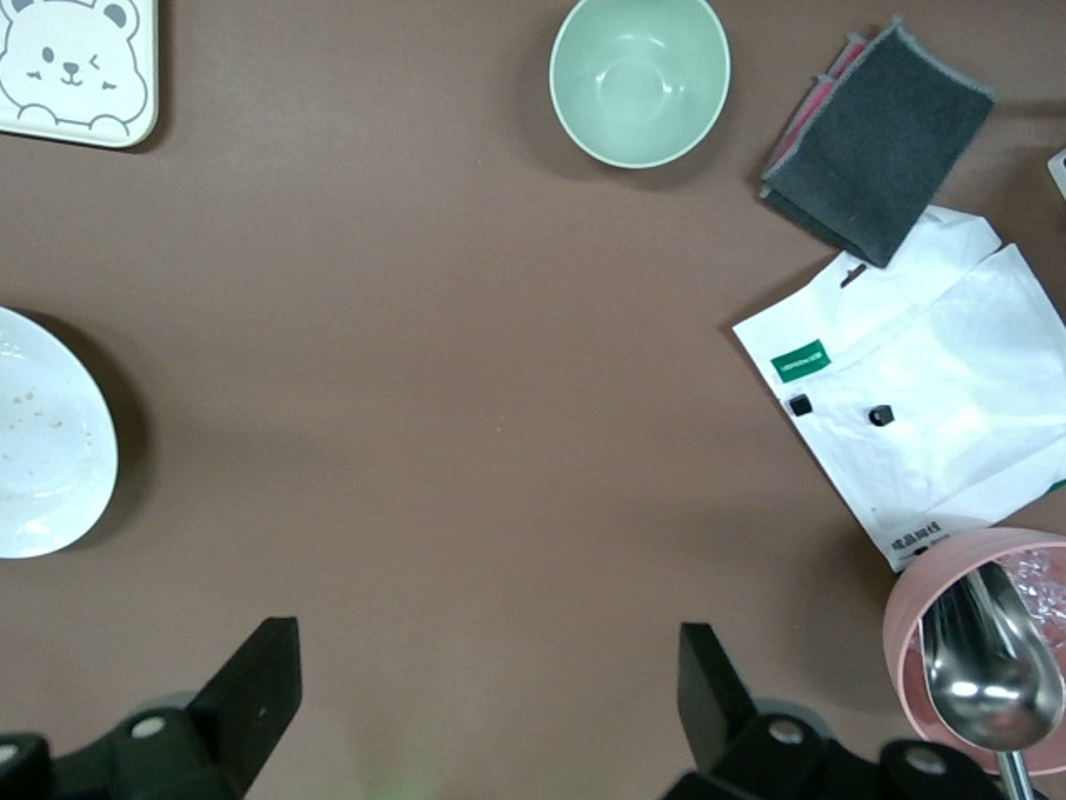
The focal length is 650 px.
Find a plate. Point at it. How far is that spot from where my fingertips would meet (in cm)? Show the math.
Where the fingertips would meet: at (494, 637), depth ≈ 16.4 cm
Plate: at (42, 434), depth ≈ 55.7 cm
Ahead = object depth - fingertip depth = 55.7 - 16.4 = 39.3 cm
Right of the fingertips ≈ -42.1 cm
Down from the fingertips ≈ -3.2 cm
Straight-line distance = √(ahead² + right² + down²) = √(39.3² + (-42.1)² + (-3.2)²) = 57.7 cm
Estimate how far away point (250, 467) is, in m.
0.565
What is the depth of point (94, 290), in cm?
53.4
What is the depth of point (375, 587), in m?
0.588
